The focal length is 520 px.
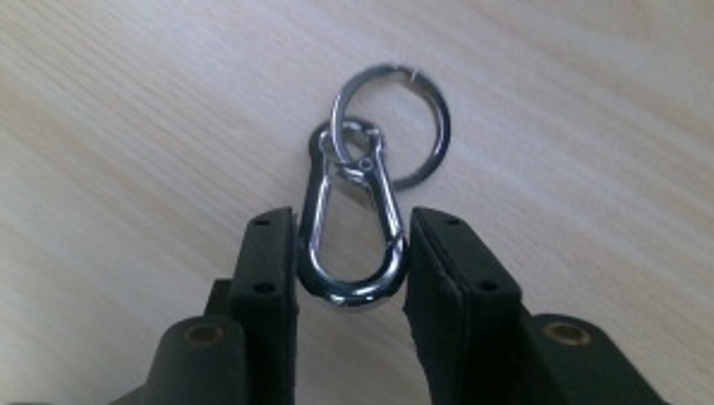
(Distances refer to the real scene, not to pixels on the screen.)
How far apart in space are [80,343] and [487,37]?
0.13 metres

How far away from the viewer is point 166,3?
12.8 cm

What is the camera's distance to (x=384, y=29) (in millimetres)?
132

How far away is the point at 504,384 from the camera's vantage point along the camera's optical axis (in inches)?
3.13

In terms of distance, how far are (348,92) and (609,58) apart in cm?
6.4

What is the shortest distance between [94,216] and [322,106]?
2.54 inches

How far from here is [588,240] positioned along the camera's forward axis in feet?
0.44

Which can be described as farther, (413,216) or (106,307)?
(106,307)

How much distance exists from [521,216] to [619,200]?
2.4 centimetres

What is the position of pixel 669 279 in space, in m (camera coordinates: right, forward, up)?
(0.077, 0.136, -0.019)

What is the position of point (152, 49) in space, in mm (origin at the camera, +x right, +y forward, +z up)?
(-52, 128, 39)

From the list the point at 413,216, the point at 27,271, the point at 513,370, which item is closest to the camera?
the point at 513,370

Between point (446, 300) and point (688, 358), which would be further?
point (688, 358)

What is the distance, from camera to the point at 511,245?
134 mm

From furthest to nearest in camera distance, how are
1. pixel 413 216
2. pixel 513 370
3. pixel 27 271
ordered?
1. pixel 27 271
2. pixel 413 216
3. pixel 513 370

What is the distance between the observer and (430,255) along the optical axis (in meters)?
0.09

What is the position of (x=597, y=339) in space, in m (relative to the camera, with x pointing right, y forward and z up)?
(0.032, 0.072, -0.018)

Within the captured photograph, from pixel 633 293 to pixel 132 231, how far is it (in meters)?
0.13

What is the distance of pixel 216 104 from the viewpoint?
0.13 metres

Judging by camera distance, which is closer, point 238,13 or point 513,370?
point 513,370

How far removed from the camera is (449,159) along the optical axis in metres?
0.13

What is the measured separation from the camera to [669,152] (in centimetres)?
13.6
